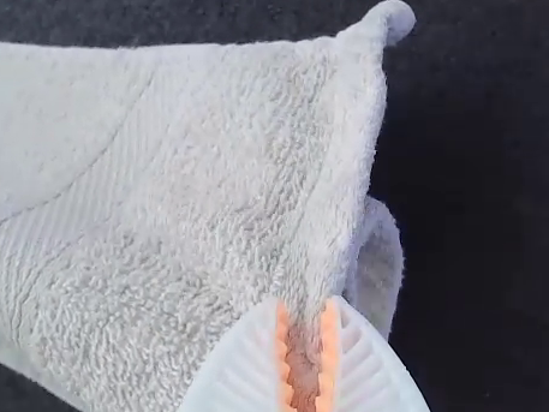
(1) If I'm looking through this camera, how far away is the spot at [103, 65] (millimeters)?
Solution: I'd estimate 202 mm.
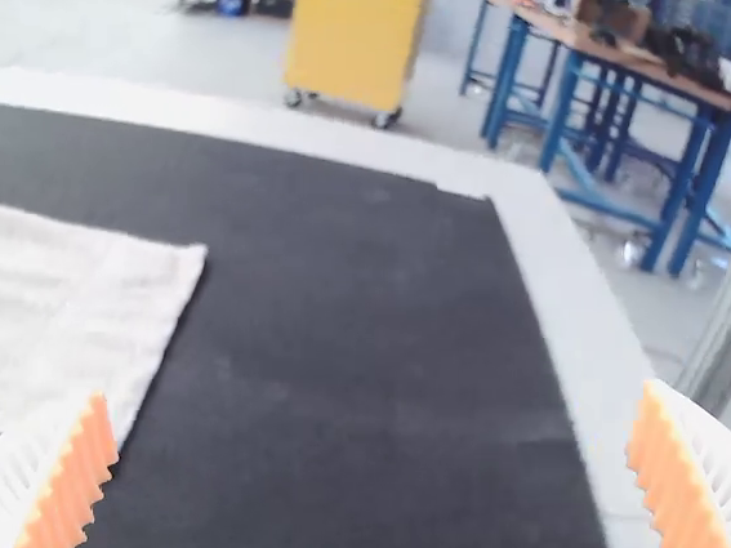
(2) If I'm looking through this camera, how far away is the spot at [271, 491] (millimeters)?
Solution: I'd estimate 373 mm.
